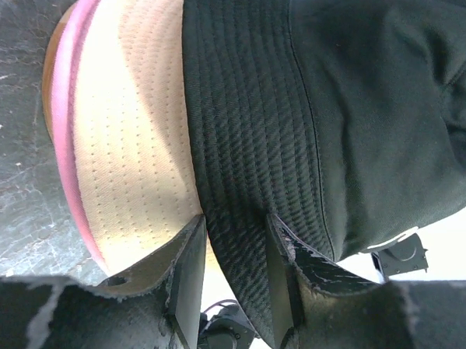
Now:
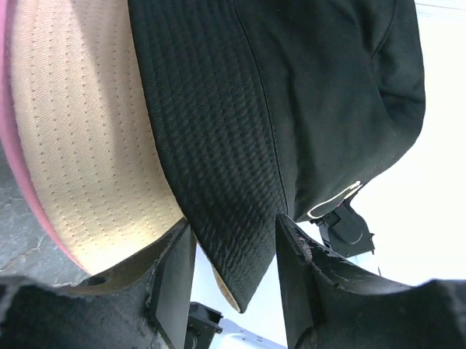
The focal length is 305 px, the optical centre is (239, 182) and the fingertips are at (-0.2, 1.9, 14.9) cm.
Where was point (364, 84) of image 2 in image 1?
[431, 129]
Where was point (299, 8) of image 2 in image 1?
[362, 42]
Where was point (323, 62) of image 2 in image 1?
[384, 106]
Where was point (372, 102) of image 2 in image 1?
[439, 149]
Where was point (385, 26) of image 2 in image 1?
[463, 58]
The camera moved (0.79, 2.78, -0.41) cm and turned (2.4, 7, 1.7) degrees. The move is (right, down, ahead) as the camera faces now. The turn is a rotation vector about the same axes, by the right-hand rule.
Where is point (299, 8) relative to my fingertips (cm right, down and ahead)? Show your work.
In image 1: (362, 42)
Lens distortion: small
With the camera's turn undone = (362, 42) rotated by (-2.4, -7, -1.7) degrees = (315, 59)
Disparity in y = 59 - 8 = 51 px
Pixels from centre = 59 - 182 = -123 px
Depth = (focal length * move down - pixels from centre * move ahead) / disparity = (305 * 2.78 - (-123) * (-0.41)) / 51 = (847.9 - 50.43) / 51 = 797.47 / 51 = 15.6 cm
Right of the camera ~ 3.1 cm
Down from the camera ~ -9.1 cm
From the fingertips = (right, down, depth) - fingertips = (3.1, -9.1, 15.6) - (-0.2, 1.9, 14.9) = (3.3, -11.0, 0.7) cm
Between the fingers? no
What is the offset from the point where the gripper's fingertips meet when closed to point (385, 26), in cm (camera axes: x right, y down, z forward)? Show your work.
In image 1: (463, 58)
Lens distortion: small
With the camera's turn undone = (463, 58) rotated by (-2.4, -7, -1.7) degrees = (404, 76)
Disparity in y = 76 - 26 = 50 px
Pixels from centre = 76 - 182 = -106 px
Depth = (focal length * move down - pixels from centre * move ahead) / disparity = (305 * 2.78 - (-106) * (-0.41)) / 50 = (847.9 - 43.46) / 50 = 804.44 / 50 = 16.1 cm
Right of the camera ~ 7.8 cm
Down from the camera ~ -8.4 cm
From the fingertips = (right, down, depth) - fingertips = (7.8, -8.4, 16.1) - (-0.2, 1.9, 14.9) = (8.0, -10.3, 1.2) cm
Between the fingers? no
